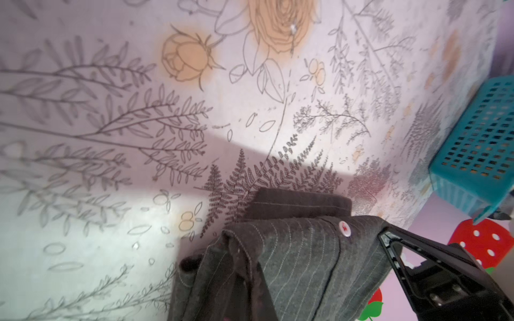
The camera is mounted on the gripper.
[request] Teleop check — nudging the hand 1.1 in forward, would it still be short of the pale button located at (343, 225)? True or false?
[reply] true
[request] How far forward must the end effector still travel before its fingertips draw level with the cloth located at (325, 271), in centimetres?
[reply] about 2.9 cm
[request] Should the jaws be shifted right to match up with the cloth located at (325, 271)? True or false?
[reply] true
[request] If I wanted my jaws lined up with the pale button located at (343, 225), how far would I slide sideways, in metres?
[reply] right 0.080 m
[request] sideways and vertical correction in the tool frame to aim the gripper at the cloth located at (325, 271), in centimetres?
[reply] right 6.0 cm, down 4.1 cm
